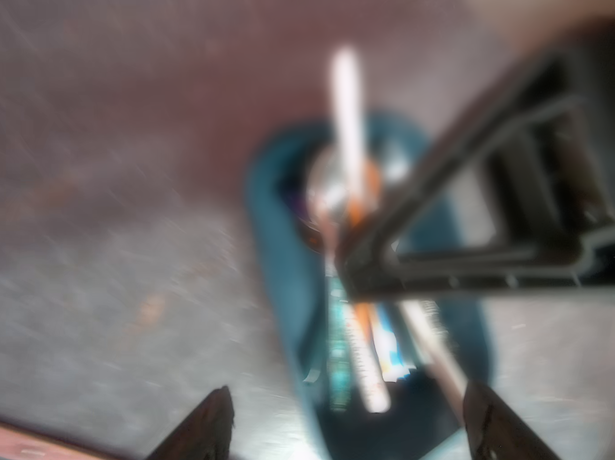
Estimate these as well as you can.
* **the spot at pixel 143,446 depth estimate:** 22.4 centimeters
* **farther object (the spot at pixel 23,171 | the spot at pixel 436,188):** the spot at pixel 23,171
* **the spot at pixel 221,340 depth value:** 24.6 centimeters
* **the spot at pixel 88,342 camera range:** 22.7 centimeters
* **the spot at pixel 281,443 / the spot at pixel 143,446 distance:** 9.4 centimeters
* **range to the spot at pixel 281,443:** 24.3 centimeters
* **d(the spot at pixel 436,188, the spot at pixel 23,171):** 27.3 centimeters
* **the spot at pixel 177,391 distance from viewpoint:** 23.3 centimeters
